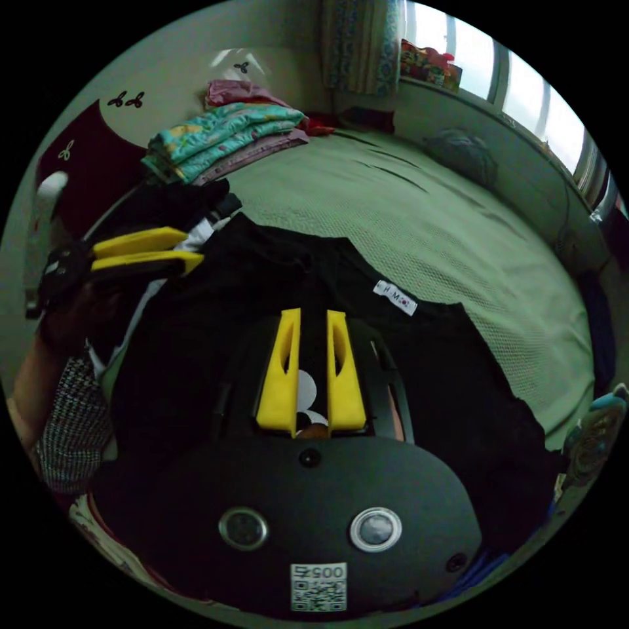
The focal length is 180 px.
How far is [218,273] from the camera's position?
223 millimetres

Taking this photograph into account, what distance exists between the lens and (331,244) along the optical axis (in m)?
0.244

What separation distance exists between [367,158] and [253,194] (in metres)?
0.427

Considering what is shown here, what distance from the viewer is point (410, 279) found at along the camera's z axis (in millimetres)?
237

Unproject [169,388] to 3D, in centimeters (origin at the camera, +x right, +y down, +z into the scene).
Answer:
(-18.1, 8.4, 17.6)

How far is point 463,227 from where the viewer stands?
315mm

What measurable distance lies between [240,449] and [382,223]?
0.351m

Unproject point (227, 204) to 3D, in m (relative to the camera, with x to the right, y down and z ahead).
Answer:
(-0.152, -0.199, 0.259)

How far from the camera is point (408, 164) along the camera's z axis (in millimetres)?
472

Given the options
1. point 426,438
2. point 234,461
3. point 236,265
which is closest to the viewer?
point 234,461

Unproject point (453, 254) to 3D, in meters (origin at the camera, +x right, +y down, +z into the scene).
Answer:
(0.250, -0.118, 0.266)

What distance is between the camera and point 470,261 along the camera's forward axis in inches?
10.31

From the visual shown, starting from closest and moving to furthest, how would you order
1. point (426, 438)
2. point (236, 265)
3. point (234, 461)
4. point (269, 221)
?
point (234, 461), point (426, 438), point (236, 265), point (269, 221)

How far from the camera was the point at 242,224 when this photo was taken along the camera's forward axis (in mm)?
260

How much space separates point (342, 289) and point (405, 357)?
108mm

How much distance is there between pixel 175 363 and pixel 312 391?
17.2cm

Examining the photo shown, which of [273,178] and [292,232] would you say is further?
[273,178]

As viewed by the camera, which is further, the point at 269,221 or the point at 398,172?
the point at 398,172

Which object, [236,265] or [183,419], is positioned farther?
[236,265]

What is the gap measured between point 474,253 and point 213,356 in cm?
47.7

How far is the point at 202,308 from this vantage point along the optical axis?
211 millimetres

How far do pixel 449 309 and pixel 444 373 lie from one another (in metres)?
0.087

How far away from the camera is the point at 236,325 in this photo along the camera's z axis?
20.4cm
